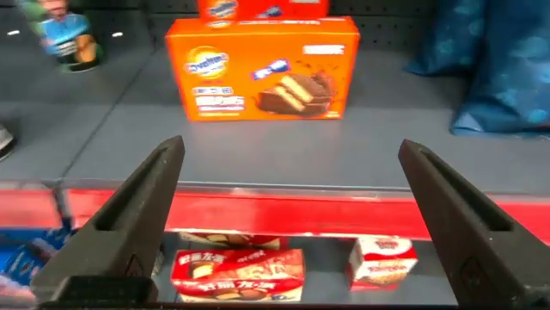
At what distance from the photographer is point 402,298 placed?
1.936ft

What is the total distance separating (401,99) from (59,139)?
405 mm

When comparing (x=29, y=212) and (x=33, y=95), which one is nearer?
(x=29, y=212)

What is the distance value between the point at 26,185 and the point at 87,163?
5.4 cm

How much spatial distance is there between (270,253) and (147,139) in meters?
0.340

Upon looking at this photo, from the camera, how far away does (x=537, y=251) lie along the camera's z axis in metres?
0.070

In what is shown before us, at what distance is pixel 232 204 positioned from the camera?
258mm

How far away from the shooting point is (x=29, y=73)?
0.401 metres

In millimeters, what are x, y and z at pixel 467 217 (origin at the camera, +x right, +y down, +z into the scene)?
(56, 18, 81)

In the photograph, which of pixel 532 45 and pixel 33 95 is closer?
pixel 532 45

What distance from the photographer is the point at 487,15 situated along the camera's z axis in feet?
1.097

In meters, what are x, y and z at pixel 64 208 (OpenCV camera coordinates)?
(-0.204, 0.052, 0.272)

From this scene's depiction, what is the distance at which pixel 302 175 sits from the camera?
26.7cm

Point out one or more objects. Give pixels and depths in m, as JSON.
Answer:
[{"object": "orange box", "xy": [262, 65], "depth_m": 0.274}]

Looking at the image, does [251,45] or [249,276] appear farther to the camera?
[249,276]

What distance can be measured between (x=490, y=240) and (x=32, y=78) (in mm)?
525

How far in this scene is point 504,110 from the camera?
29.0 centimetres

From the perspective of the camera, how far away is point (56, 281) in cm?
6.1
